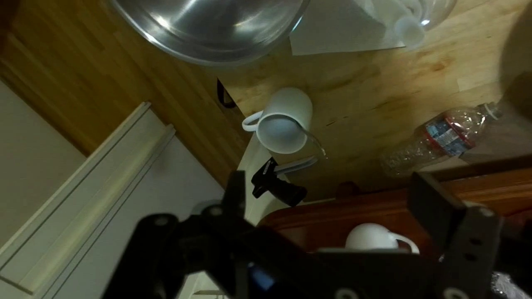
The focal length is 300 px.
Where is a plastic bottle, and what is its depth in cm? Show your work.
Position in the image: (451, 135)
Edges: (430, 119), (451, 157)
Span in the image = sqrt((451 - 430)^2 + (157 - 119)^2) = 43 px
True span ≈ 7.1 cm
Distance from the camera = focal length * true span / span in the image = 300 * 7.1 / 43 = 49.5 cm
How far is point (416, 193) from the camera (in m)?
0.15
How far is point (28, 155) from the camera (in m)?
2.07
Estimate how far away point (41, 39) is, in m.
1.75
